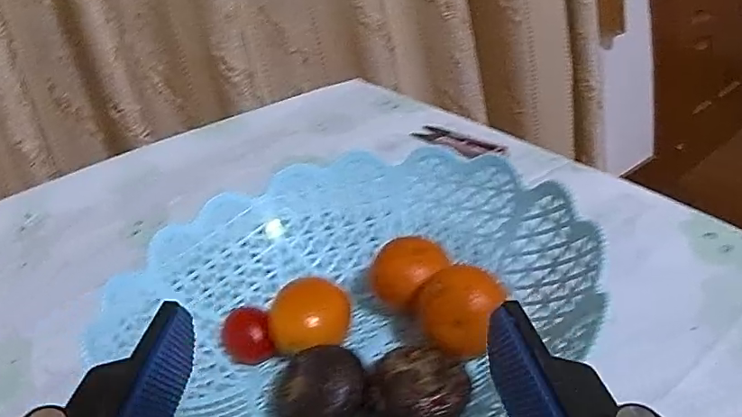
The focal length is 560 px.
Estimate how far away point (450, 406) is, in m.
0.188
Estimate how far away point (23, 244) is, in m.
0.436
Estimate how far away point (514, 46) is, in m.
0.900
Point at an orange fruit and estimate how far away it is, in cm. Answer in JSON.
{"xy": [409, 262], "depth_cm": 24.6}
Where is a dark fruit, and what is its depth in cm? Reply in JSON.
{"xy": [319, 392], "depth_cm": 19.4}
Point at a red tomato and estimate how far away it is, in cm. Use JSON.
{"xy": [243, 330], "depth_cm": 24.8}
